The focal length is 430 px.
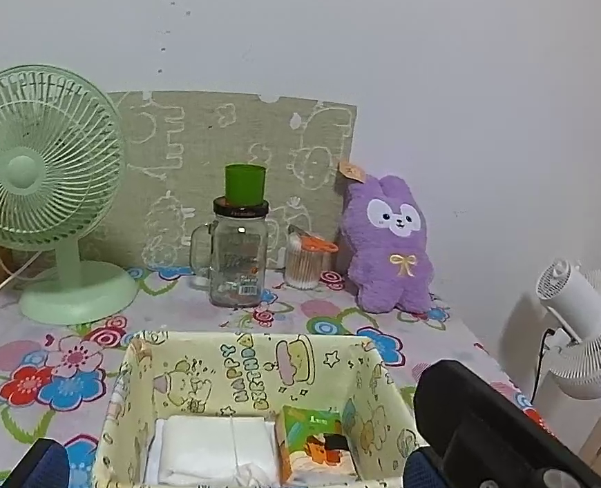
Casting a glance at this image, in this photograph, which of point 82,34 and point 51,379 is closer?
point 51,379

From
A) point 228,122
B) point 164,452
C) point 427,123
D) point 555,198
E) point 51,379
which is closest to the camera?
point 164,452

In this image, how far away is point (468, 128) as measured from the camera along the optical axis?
0.707 m

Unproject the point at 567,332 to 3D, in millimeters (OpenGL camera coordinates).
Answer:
(537, -143, -712)

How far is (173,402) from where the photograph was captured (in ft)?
1.061

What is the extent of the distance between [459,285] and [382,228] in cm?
29.9

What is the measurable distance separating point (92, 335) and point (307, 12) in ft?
1.817

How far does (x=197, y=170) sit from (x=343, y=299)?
0.967 feet

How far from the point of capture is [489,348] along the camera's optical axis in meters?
0.896

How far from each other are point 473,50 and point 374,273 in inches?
17.68

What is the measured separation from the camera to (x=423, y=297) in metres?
0.615

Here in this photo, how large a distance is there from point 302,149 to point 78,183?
0.361 metres

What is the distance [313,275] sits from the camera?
0.649m

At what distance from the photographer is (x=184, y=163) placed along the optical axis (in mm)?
628

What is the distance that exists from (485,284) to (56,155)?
79.2cm

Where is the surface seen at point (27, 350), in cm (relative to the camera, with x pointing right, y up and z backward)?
(-31.5, -11.4, -40.8)

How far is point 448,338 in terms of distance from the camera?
1.840 ft

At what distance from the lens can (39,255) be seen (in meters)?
0.608

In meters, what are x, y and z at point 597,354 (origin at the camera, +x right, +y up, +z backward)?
(0.578, -0.172, -0.650)

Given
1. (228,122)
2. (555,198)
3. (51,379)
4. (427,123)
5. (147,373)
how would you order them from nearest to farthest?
(147,373), (51,379), (228,122), (427,123), (555,198)

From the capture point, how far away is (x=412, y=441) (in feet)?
0.781

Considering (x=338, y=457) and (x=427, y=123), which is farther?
(x=427, y=123)

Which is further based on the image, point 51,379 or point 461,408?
point 51,379
